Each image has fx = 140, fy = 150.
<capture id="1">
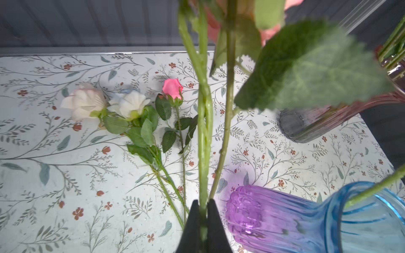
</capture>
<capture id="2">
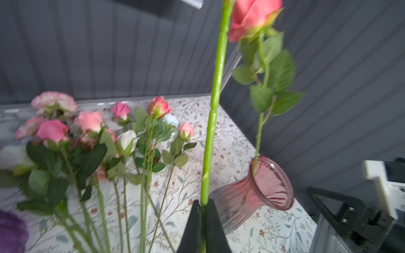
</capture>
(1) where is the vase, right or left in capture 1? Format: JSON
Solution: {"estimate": "right"}
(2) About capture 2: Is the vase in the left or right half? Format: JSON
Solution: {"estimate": "right"}
